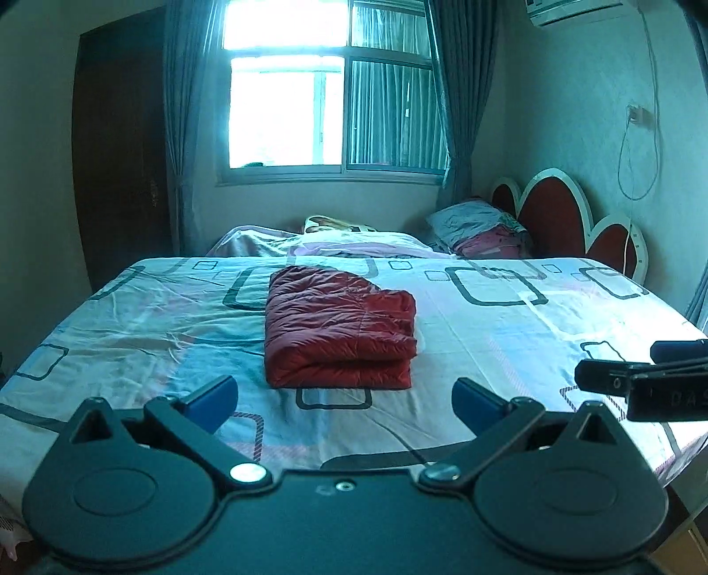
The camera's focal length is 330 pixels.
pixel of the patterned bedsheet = x=509, y=327
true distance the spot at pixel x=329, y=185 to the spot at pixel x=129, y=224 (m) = 1.40
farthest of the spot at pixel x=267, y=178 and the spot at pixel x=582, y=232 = spot at pixel x=267, y=178
